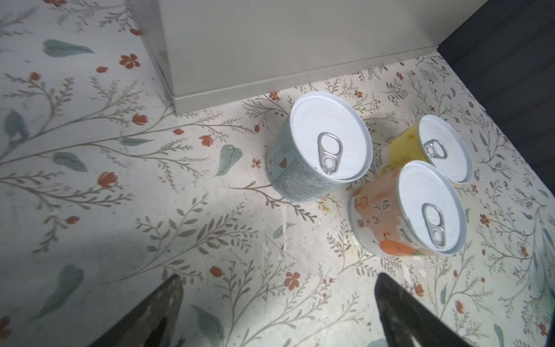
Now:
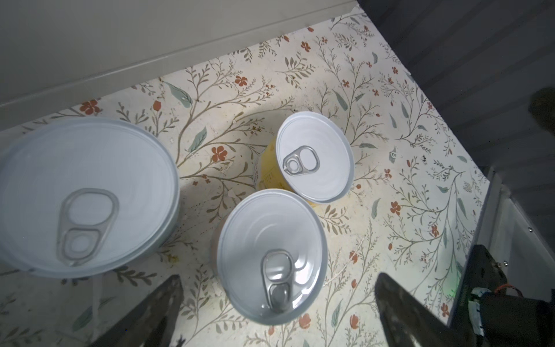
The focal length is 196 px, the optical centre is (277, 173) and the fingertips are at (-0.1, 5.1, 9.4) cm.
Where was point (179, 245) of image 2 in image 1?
[329, 200]
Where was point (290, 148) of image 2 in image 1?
[425, 138]
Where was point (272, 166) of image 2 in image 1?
[410, 150]
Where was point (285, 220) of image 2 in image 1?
[431, 186]
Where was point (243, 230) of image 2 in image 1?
[408, 184]
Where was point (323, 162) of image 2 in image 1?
[449, 154]
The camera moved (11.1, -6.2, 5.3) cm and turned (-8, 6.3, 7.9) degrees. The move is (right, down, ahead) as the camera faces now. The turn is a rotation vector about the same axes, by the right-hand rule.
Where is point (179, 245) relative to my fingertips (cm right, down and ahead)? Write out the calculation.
Match in image 1: (329, 200)
Lens distortion: small
Without the rotation = (329, 200) rotated by (8, -6.3, -7.9) degrees = (307, 167)
Shift in x = 307 - 179 = 128 px
Pixels from centre = 307 - 277 = 30 px
Depth = (focal length × move right - pixels from centre × move ahead) / shift = (196 × 11.1 - 30 × 5.3) / 128 = (2175.6 - 159) / 128 = 2016.6 / 128 = 15.8 cm
Right of the camera ≈ -8.0 cm
Down from the camera ≈ 5.4 cm
From the fingertips = (right, down, depth) - fingertips = (-8.0, 5.4, 15.8) - (-0.1, 5.1, 9.4) = (-7.9, 0.3, 6.4) cm
If I closed now, would that point be between the fingertips? no
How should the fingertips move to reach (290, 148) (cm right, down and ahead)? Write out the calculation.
Match in image 1: (425, 138)
Lens distortion: small
Without the rotation = (425, 138) rotated by (8, -6.3, -7.9) degrees = (391, 94)
Shift in x = 391 - 290 = 101 px
Pixels from centre = 391 - 277 = 114 px
Depth = (focal length × move right - pixels from centre × move ahead) / shift = (196 × 11.1 - 114 × 5.3) / 101 = (2175.6 - 604.2) / 101 = 1571.4 / 101 = 15.6 cm
Right of the camera = (x - centre x) × depth / focal length = (290 - 277) × 15.6 / 196 = 1.0 cm
Down from the camera = (y - centre y) × depth / focal length = (148 - 173) × 15.6 / 196 = -2.0 cm
From the fingertips = (right, down, depth) - fingertips = (1.0, -2.0, 15.6) - (-0.1, 5.1, 9.4) = (1.1, -7.1, 6.2) cm
If I closed now, would that point be between the fingertips? no
